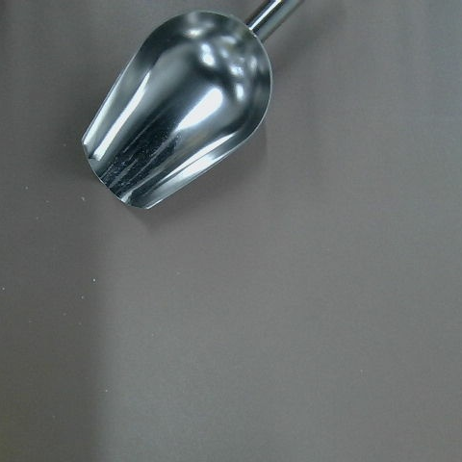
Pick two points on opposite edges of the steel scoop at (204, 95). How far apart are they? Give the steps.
Real span ≈ 9.6 cm
Edges: (140, 48), (253, 131)
Apparent span = sqrt((253 - 140)^2 + (131 - 48)^2) = 140 px
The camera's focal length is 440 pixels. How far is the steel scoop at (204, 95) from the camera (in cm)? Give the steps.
Distance from the camera = focal length * real span / apparent span = 440 * 9.6 / 140 = 30.2 cm
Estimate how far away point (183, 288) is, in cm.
34.0
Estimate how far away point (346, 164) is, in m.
0.34
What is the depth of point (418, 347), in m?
0.34
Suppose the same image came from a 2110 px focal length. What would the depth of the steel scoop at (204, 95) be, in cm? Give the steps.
Distance from the camera = focal length * real span / apparent span = 2110 * 9.6 / 140 = 144.7 cm
